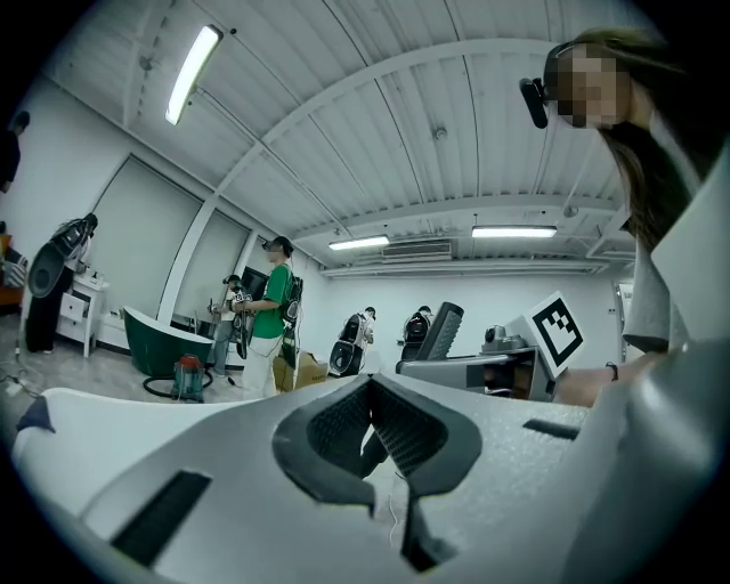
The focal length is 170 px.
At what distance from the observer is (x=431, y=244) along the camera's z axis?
9.391 ft

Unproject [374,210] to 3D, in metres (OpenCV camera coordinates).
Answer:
(0.136, -1.264, 2.589)

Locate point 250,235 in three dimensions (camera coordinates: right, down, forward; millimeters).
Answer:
(-2271, -1065, 2924)

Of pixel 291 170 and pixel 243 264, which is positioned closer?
pixel 291 170

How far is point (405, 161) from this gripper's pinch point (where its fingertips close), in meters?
2.258

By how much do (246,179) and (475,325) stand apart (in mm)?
4729

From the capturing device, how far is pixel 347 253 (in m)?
4.061

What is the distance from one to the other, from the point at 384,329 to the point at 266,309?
2.810 m

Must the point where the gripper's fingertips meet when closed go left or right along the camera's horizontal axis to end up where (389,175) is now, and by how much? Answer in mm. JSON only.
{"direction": "right", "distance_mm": 287}

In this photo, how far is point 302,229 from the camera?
3.400 m

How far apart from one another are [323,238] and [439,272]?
103.05 inches

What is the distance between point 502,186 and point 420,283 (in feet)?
7.877

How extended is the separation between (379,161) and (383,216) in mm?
851

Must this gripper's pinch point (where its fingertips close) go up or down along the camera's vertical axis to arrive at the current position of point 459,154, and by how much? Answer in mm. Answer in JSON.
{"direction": "up", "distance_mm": 1532}

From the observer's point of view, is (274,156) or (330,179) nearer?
(274,156)

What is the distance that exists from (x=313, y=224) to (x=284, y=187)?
0.960m

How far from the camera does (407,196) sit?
7.269ft

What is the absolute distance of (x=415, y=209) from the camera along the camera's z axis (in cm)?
227.1

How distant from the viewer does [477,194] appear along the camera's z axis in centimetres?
187.8

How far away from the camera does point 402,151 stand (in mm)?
1579

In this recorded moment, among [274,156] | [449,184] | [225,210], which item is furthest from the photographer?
[225,210]

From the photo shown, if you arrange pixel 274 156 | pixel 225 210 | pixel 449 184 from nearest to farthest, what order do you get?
pixel 274 156 < pixel 449 184 < pixel 225 210

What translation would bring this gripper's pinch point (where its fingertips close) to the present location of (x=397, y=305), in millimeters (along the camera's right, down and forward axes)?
(685, 289, 3640)

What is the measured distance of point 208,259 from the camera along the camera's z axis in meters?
2.330

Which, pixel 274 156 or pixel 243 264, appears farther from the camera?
pixel 243 264

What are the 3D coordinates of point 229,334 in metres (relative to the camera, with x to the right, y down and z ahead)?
(-2.138, 0.709, 2.240)

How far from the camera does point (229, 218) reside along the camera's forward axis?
2.575m
